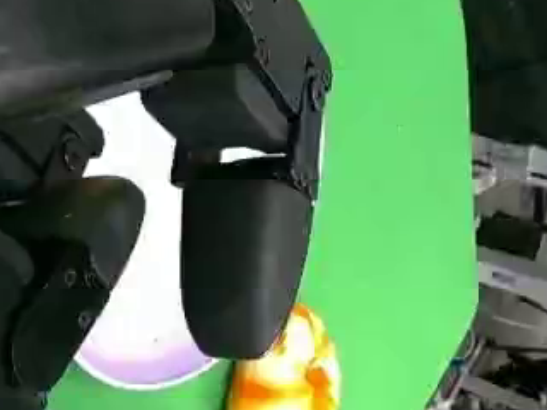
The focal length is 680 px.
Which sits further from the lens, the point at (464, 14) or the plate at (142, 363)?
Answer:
point at (464, 14)
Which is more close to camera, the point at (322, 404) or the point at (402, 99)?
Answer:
point at (322, 404)
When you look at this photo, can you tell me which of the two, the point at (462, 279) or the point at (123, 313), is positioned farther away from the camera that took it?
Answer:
point at (462, 279)
